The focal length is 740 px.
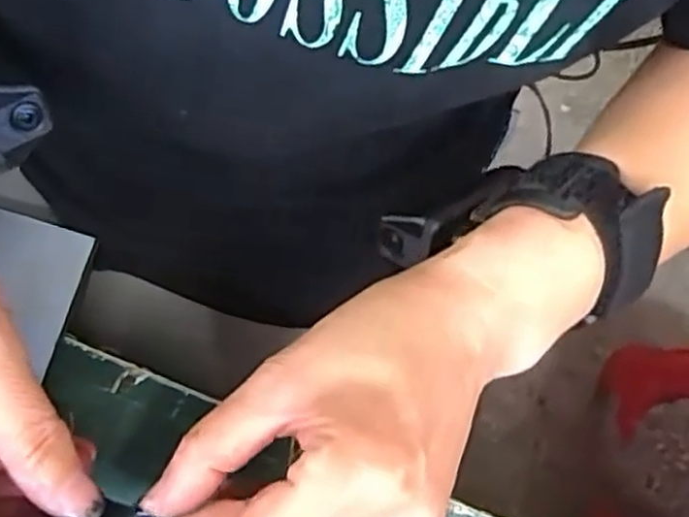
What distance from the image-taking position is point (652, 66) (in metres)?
0.33

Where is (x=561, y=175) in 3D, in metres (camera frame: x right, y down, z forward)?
(0.074, -0.028, 0.277)

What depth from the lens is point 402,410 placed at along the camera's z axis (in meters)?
0.21

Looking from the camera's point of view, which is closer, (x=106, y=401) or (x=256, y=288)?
(x=106, y=401)

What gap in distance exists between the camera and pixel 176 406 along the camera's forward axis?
0.28 metres

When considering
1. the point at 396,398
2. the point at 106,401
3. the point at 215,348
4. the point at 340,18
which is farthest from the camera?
the point at 215,348

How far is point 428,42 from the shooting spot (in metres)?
0.25

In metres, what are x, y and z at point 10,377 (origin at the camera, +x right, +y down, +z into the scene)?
(-0.096, 0.034, 0.200)

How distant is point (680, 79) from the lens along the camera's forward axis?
1.032 ft

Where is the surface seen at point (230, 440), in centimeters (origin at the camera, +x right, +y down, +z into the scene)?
(-3.5, 5.7, 22.1)

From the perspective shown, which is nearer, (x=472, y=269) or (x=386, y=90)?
(x=472, y=269)

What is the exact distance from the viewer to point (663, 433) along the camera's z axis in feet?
3.39

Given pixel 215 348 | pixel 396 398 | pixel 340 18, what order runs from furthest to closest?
pixel 215 348 → pixel 340 18 → pixel 396 398

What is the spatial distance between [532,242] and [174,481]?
14.1 cm

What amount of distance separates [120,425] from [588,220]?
18.5cm

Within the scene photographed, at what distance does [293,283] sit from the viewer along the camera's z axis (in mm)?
453

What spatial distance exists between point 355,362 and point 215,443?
1.97 inches

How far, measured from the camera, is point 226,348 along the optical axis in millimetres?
426

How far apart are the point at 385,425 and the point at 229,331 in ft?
0.77

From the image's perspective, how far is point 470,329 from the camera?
0.786ft

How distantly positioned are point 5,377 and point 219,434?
6.6 cm

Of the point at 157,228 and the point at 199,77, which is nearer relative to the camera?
the point at 199,77

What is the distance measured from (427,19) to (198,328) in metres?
0.24
